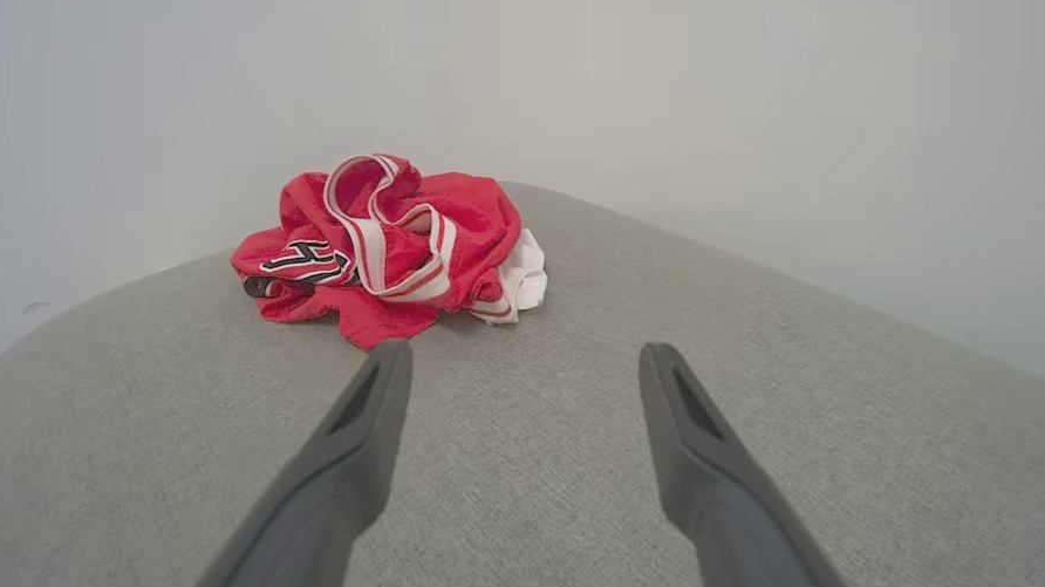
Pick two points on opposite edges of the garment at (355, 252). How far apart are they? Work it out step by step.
Actual span: about 19.7 cm
Endpoints: (239, 273), (520, 224)
Span in pixels = sqrt((520 - 239)^2 + (273 - 224)^2) = 285 px
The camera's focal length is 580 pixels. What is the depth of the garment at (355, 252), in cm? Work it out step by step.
Distance = focal length * actual span / span in pixels = 580 * 19.7 / 285 = 40.1 cm
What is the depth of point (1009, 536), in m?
0.220
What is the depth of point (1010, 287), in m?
0.470
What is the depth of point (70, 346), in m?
0.395
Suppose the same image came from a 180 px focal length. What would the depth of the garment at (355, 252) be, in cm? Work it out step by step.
Distance = focal length * actual span / span in pixels = 180 * 19.7 / 285 = 12.4 cm
